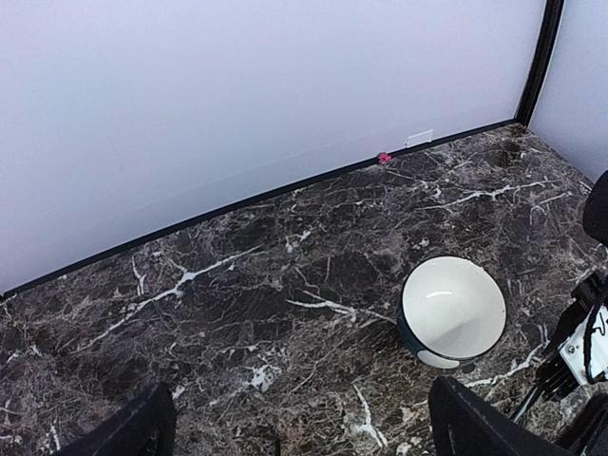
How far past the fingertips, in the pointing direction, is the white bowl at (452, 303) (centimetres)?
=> 20.1 centimetres
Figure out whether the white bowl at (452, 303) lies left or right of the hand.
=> Right
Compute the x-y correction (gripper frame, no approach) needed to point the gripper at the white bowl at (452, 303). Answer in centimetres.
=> 16.8 centimetres to the right / 11.9 centimetres down
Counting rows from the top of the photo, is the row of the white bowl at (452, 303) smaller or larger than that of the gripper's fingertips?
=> Smaller
